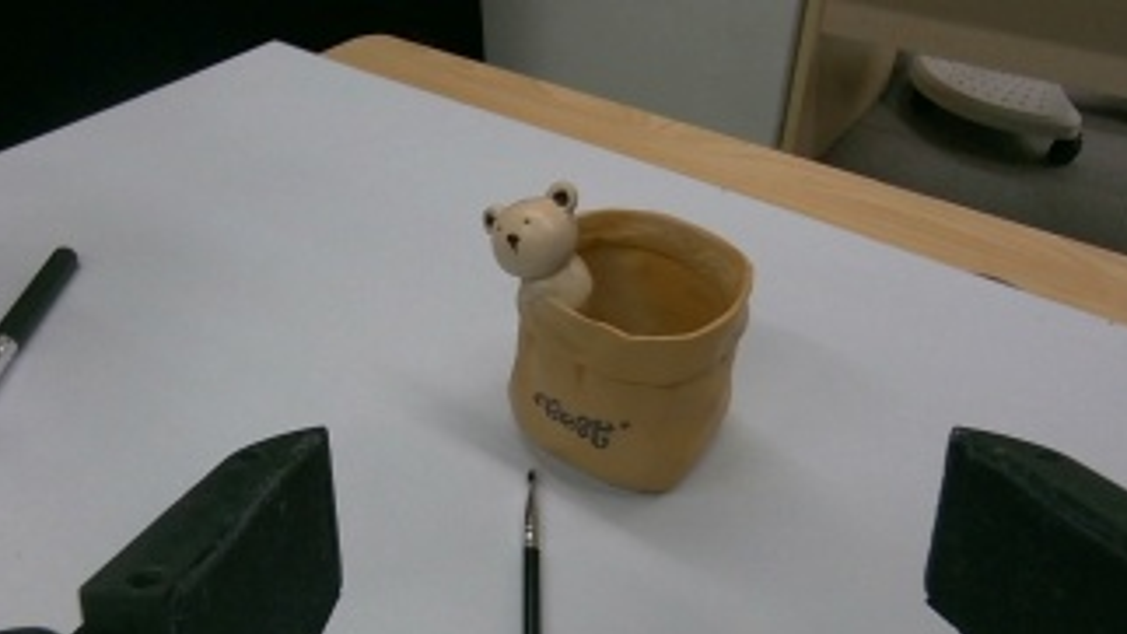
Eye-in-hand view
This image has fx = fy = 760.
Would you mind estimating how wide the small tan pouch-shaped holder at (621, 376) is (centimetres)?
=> Probably around 7.3 cm.
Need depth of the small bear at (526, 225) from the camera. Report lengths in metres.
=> It's 0.230 m away.
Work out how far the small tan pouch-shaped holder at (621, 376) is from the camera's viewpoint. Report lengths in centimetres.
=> The depth is 24.1 cm.
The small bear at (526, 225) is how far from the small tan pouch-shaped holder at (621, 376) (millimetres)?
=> Just about 55 mm.
